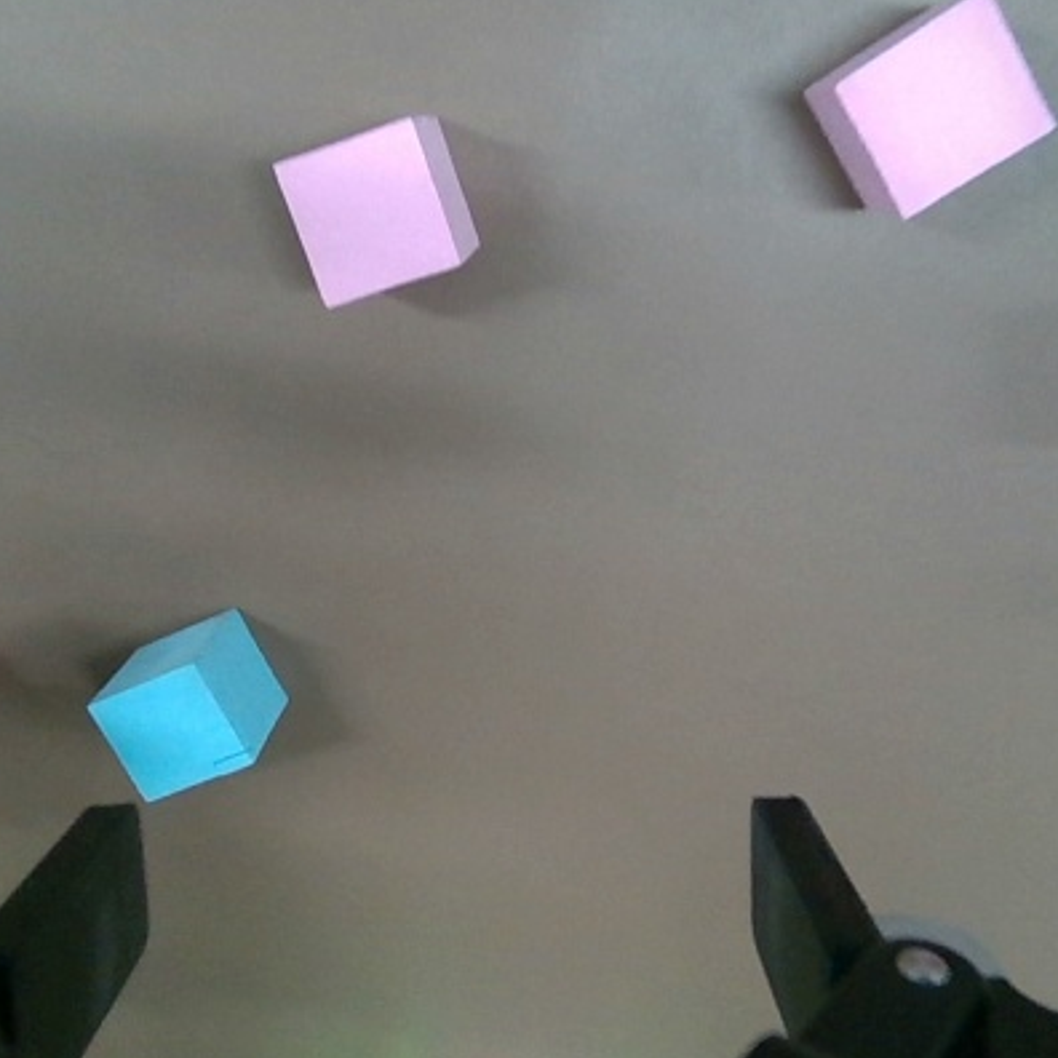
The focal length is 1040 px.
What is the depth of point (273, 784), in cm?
56.1
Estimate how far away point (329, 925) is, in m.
0.587
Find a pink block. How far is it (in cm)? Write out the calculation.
Location: (944, 100)
Edges: (890, 34), (974, 174)
Size in pixels = √((974 - 890)² + (174 - 34)²) = 163 px
Actual size ≈ 6.1 cm
Depth = focal length · actual size / size in pixels = 1040 · 6.1 / 163 = 38.9 cm
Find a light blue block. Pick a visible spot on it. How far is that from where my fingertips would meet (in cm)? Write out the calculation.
Where the fingertips would meet: pixel (451, 813), depth ≈ 16.4 cm
Light blue block: pixel (188, 712), depth ≈ 47.9 cm
Ahead = object depth - fingertip depth = 47.9 - 16.4 = 31.5 cm
Right of the fingertips ≈ -14.3 cm
Down from the fingertips ≈ 6.8 cm
Distance = √(ahead² + right² + down²) = √(31.5² + (-14.3)² + 6.8²) = 35.3 cm
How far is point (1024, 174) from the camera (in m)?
0.437
